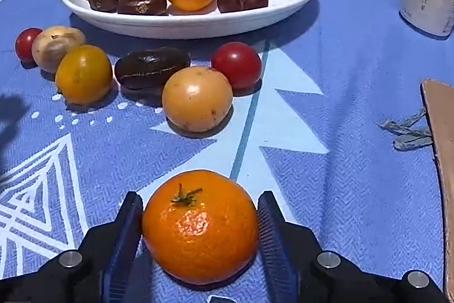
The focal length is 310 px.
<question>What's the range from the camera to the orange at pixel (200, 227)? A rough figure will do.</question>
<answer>10 cm</answer>
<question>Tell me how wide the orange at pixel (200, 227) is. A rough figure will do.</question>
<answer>4 cm</answer>
